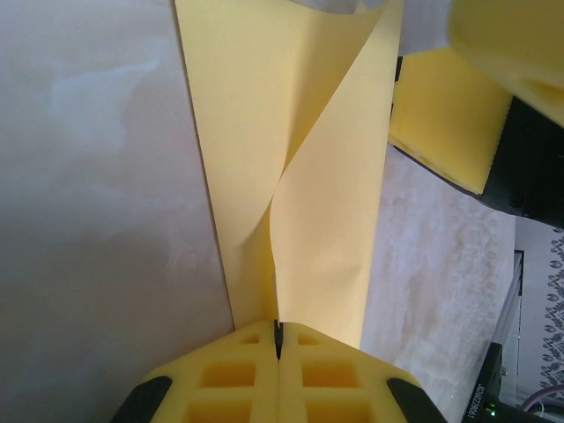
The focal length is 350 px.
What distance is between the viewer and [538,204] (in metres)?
0.124

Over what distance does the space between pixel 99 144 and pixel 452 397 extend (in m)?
0.318

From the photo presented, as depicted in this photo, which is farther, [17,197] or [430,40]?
[430,40]

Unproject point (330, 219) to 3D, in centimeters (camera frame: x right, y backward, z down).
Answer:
(1.6, -10.6, 0.2)

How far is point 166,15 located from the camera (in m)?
0.069

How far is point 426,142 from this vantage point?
124 mm

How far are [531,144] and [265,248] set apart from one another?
103 mm

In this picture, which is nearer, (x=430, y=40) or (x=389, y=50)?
(x=389, y=50)

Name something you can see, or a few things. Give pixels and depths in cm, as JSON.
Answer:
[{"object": "paper plane", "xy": [292, 175], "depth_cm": 9.7}]

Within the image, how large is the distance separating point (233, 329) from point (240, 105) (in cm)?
5.7

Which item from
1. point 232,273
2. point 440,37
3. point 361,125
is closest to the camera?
point 232,273

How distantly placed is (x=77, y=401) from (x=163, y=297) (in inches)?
0.92

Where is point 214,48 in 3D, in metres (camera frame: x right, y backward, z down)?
(-0.014, -0.077, -0.037)

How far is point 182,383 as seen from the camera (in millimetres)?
62

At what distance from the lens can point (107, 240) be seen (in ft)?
0.210

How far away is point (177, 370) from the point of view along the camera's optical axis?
0.066 metres

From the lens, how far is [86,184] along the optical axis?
0.199 ft

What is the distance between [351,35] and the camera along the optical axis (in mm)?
103
